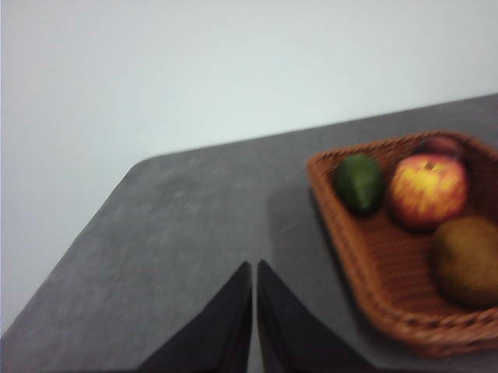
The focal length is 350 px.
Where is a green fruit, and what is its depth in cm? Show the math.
Location: (359, 183)
Opposite edges: (345, 158), (375, 210)
Apparent size = sqrt((375 - 345)**2 + (210 - 158)**2) = 60 px
Real size ~ 7.0 cm
Depth = focal length * real size / apparent size = 350 * 7.0 / 60 = 40.8 cm
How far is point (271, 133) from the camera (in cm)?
74.4
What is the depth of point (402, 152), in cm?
44.2
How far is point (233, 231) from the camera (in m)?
0.442
